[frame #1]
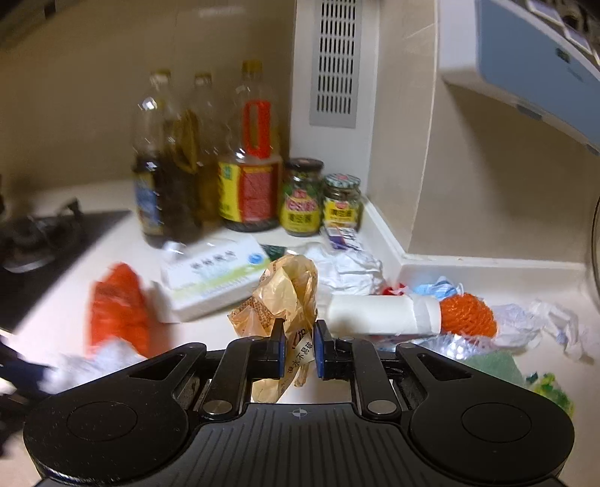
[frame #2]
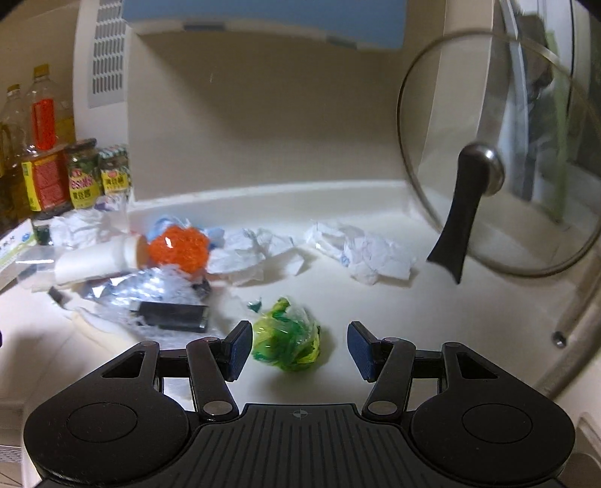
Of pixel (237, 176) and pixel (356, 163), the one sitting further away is pixel (356, 163).
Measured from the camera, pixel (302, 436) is 0.048 meters away.
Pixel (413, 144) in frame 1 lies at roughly 0.286 meters from the camera.
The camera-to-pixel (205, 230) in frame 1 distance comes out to 0.477 meters.
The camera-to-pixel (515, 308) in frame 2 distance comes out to 0.284 meters.
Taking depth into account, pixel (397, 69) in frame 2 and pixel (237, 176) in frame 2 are 0.288 meters apart.
